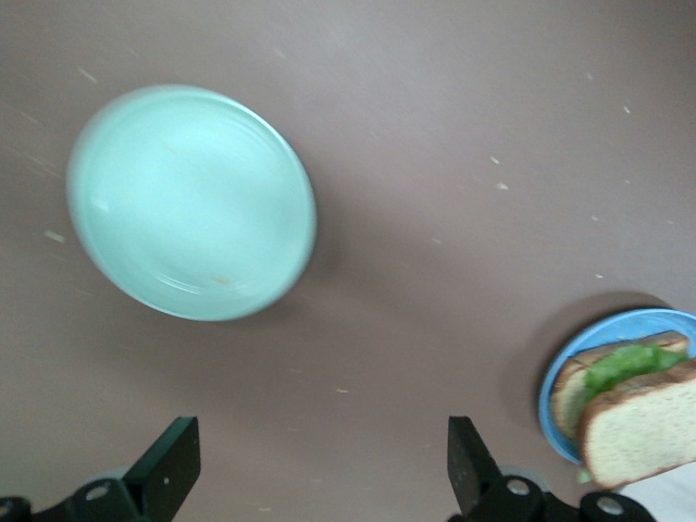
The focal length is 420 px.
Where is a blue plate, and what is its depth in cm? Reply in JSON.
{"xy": [191, 200], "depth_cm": 37.3}
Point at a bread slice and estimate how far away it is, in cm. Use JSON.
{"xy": [636, 429], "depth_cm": 39.6}
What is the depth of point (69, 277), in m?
0.399
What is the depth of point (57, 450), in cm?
46.8
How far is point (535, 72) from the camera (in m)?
0.350
